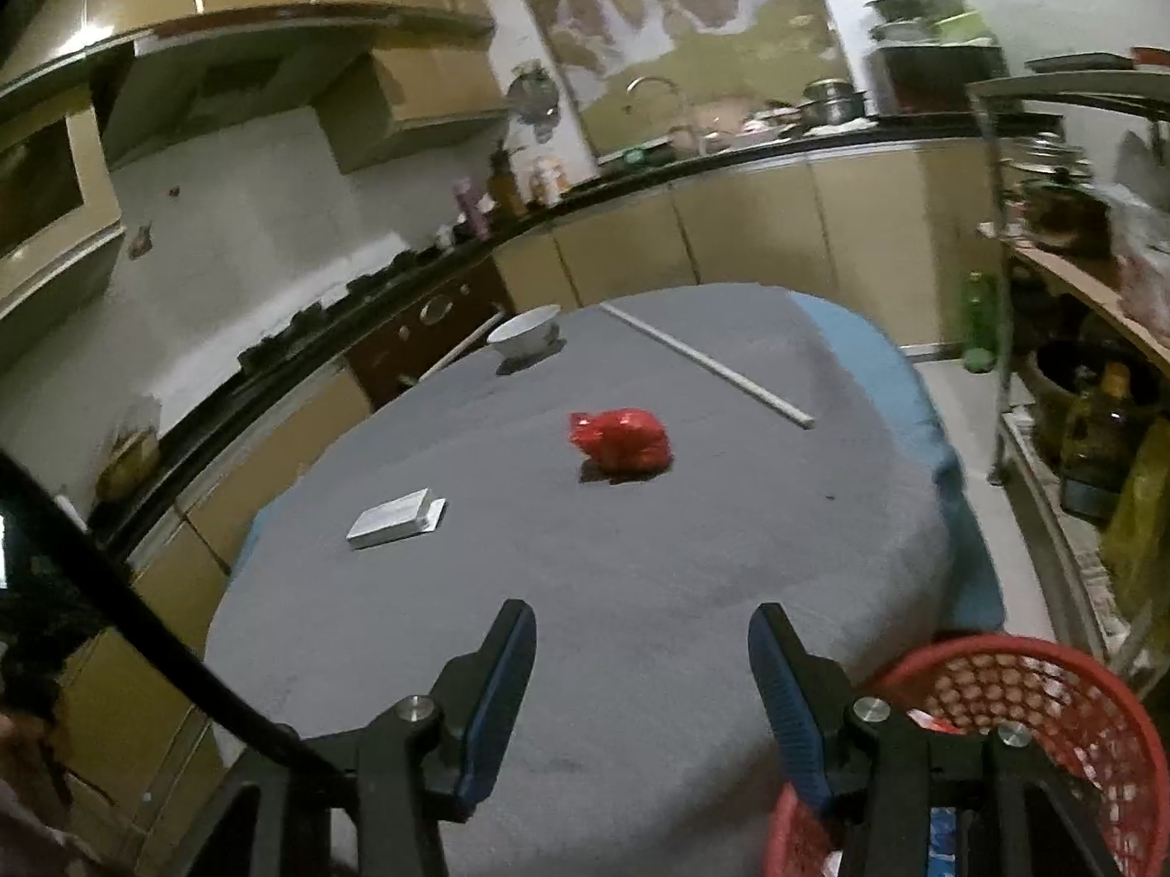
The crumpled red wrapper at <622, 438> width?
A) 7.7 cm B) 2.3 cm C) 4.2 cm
A
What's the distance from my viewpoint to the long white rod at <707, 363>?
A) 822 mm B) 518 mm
B
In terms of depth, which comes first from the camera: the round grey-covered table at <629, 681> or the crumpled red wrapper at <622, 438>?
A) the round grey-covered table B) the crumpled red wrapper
A
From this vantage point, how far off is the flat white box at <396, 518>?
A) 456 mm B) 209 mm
A
